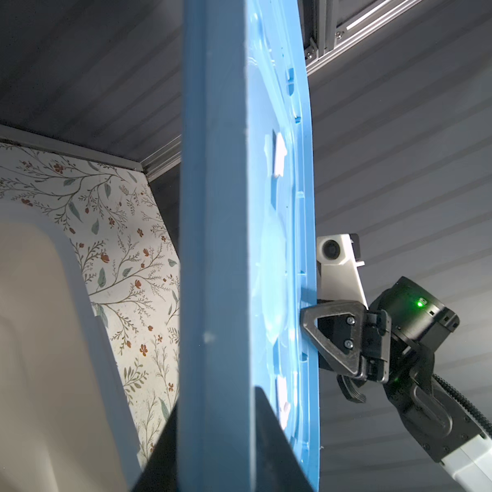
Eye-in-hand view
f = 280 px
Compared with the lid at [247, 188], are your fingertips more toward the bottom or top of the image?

Bottom.

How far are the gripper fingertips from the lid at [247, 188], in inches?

2.8 in.

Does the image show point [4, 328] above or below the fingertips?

Above.

